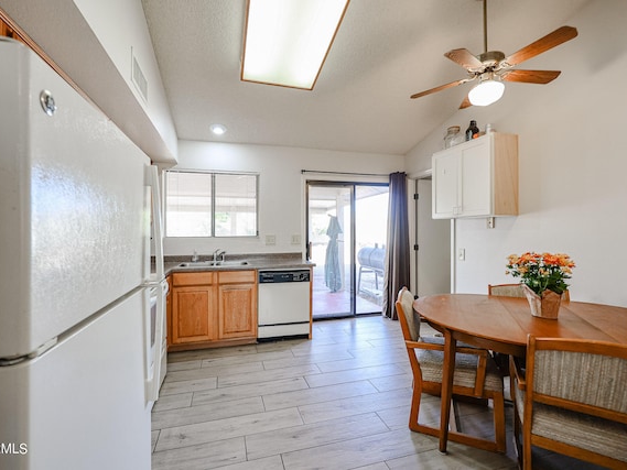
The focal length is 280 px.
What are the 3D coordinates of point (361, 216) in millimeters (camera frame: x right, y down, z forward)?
(739, -290, 4357)

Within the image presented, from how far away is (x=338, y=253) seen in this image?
13.9ft

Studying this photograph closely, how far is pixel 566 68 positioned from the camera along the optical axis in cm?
239

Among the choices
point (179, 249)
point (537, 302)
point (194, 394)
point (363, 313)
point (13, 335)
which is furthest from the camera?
point (363, 313)

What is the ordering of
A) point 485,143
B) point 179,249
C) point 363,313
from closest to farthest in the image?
point 485,143 → point 179,249 → point 363,313

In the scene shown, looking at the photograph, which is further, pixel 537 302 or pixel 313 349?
pixel 313 349

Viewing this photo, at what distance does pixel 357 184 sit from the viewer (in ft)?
13.9

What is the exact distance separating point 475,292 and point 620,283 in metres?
1.24

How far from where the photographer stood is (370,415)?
1973 millimetres

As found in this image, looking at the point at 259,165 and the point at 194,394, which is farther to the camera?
the point at 259,165

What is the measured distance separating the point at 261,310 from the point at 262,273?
0.43m

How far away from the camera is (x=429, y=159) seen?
3.87 m

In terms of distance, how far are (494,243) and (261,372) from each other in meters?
2.72

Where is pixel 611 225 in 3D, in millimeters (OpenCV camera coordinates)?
(2172, -72, 2145)

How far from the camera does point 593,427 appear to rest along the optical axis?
1251 millimetres

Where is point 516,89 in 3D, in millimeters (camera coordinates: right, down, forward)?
(1948, -1404, 2782)

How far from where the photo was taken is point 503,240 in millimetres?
2971

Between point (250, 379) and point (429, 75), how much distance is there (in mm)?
3351

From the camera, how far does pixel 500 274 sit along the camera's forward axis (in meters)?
2.99

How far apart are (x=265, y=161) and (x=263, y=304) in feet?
6.30

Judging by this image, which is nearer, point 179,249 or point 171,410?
point 171,410

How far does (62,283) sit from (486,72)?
258 centimetres

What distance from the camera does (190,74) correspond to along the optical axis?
2.53 meters
